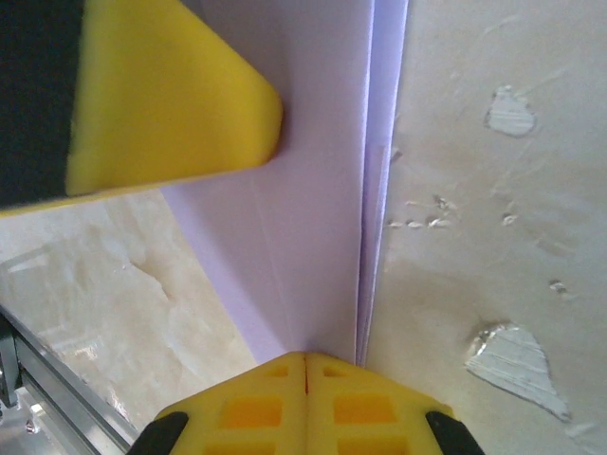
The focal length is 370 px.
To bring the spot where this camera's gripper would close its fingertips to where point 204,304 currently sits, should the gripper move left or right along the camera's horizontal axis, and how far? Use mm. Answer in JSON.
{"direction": "left", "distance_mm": 32}

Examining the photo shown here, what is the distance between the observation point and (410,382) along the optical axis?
0.078 m

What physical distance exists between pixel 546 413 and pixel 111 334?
0.161 meters

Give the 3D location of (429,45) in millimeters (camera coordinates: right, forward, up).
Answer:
(21, 63, 32)

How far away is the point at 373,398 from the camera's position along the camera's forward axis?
0.230 ft

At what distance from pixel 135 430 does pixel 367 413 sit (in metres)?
0.145

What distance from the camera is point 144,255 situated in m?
0.132

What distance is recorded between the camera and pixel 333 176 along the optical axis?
80 mm

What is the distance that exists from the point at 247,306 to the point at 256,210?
2.8cm

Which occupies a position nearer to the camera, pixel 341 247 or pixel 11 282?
pixel 341 247

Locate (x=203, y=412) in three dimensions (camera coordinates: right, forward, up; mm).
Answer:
(-17, 63, -31)

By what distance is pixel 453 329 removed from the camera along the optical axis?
2.77 inches

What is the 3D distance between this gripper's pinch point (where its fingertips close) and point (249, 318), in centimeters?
2.2

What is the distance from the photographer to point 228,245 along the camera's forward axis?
10.4 cm

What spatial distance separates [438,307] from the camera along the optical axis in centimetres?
7.1

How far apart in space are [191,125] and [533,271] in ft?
0.200

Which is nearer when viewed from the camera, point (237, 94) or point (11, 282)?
point (237, 94)

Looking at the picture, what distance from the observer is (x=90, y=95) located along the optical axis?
0.167 ft

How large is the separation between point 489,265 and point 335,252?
0.032 metres

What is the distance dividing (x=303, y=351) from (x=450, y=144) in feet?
0.201

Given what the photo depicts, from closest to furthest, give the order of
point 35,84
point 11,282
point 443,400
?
point 35,84, point 443,400, point 11,282

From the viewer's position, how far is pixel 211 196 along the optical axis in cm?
10.4

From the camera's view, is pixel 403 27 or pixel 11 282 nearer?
pixel 403 27

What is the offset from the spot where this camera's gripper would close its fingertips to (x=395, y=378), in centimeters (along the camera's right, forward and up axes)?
(1.9, -1.3, 0.4)

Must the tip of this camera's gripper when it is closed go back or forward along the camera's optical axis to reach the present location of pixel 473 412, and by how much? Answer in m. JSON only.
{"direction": "back", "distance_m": 0.022}

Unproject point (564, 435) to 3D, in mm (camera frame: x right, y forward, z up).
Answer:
(44, 63, -35)

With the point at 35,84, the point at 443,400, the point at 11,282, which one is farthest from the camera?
the point at 11,282
